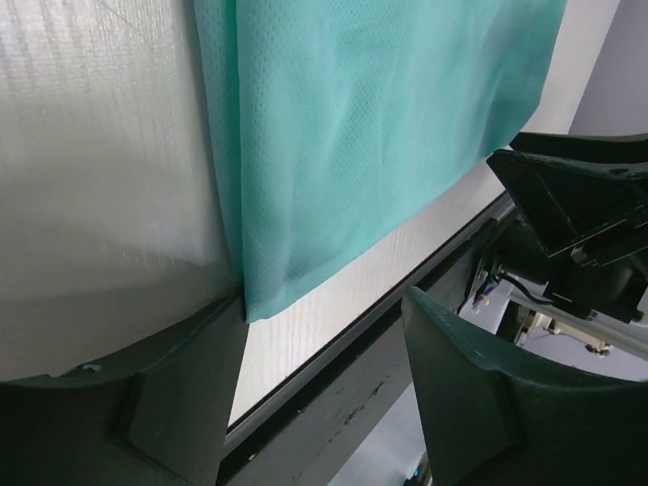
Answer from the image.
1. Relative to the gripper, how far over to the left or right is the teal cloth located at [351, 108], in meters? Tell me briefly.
Roughly 0.010 metres to the right.
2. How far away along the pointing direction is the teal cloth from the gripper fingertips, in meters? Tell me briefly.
It's 0.041 metres.
